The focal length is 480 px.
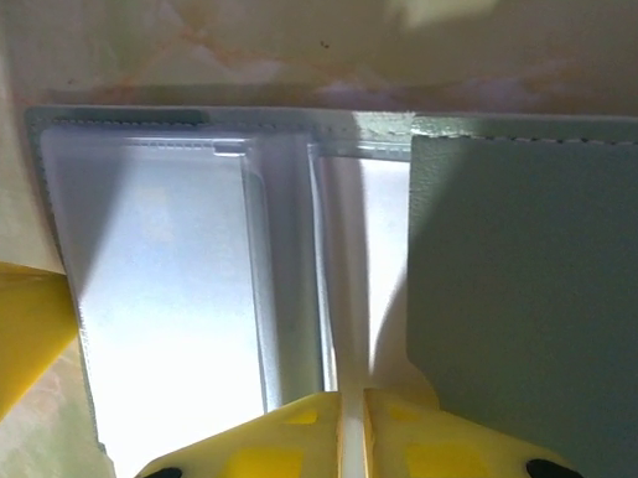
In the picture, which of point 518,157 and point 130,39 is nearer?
point 518,157

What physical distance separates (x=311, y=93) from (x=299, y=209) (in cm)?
2.1

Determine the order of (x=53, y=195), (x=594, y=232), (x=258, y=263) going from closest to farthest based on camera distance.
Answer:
(x=594, y=232)
(x=258, y=263)
(x=53, y=195)

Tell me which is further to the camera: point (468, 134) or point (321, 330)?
point (321, 330)

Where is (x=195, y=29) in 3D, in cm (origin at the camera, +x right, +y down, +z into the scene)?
(-2.4, -4.1, 9.4)

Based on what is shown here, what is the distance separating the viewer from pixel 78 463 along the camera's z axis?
0.178 m

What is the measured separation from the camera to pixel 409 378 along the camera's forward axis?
0.287ft

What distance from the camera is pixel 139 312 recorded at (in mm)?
107

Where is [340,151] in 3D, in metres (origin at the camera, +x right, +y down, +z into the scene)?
(0.004, -0.015, 0.083)

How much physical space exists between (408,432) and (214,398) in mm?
47

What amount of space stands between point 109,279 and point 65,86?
0.163 ft

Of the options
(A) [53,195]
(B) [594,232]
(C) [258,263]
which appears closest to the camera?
(B) [594,232]

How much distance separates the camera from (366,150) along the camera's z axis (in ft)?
0.262

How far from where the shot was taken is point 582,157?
62 mm

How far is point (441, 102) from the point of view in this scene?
7.4 cm

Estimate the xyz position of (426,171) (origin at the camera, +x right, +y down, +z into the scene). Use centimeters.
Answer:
(1.7, -1.1, 7.5)

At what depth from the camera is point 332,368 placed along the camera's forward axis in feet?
0.320

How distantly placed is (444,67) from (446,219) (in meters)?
0.023

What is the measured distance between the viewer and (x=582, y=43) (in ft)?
0.202

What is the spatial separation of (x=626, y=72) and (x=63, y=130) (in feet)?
0.339

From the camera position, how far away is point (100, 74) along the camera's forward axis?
0.111 metres

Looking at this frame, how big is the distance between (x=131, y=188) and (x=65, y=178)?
0.021 m

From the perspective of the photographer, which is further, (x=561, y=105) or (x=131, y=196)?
(x=131, y=196)
